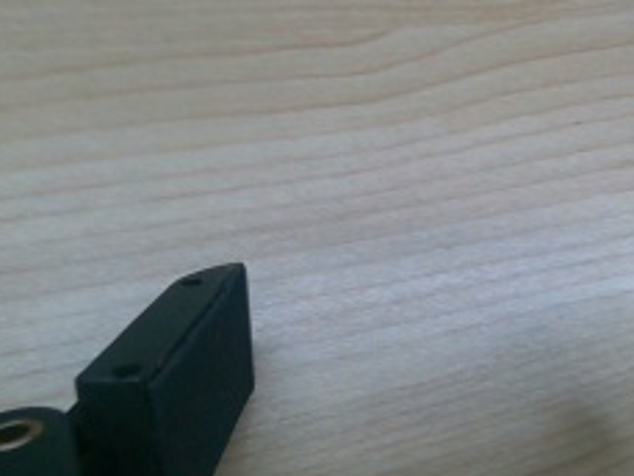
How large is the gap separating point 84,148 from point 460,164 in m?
0.079

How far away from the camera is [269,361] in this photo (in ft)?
0.357

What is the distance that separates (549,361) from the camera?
10.9 cm

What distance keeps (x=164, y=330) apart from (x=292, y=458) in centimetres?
4.0

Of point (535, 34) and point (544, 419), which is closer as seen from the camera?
point (544, 419)

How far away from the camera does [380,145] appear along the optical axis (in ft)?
0.437

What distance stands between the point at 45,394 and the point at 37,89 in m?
0.068

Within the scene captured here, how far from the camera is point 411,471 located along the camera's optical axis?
99mm

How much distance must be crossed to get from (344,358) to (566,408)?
0.042 metres

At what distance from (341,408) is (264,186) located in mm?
49

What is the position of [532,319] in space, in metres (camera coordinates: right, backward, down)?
(0.042, -0.113, 0.016)

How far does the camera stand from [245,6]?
15.3 cm

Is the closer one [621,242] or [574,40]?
[621,242]

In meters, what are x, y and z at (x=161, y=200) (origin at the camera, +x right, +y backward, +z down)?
(-0.030, -0.125, -0.007)

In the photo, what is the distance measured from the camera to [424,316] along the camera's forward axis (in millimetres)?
113

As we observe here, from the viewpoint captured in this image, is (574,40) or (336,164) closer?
(336,164)

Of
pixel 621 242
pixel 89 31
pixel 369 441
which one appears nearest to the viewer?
pixel 369 441

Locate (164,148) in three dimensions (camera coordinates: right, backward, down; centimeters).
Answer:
(-3.1, -13.1, -1.8)

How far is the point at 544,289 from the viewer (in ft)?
0.381

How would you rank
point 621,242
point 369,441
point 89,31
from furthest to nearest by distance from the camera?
point 89,31 > point 621,242 > point 369,441

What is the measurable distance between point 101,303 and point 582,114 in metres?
0.114

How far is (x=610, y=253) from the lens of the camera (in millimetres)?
120

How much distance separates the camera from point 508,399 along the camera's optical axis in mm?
105
